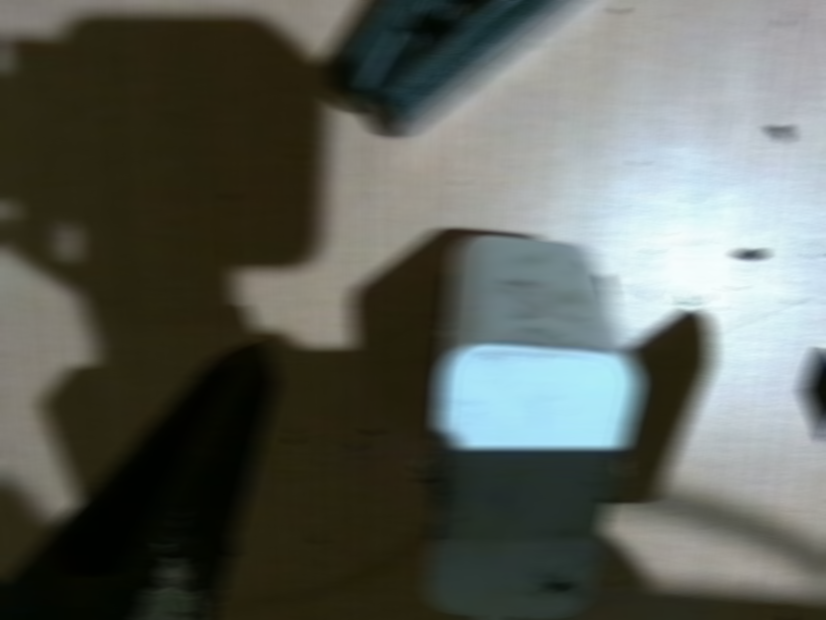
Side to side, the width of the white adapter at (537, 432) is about three centimetres.
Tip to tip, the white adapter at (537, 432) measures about seven centimetres.
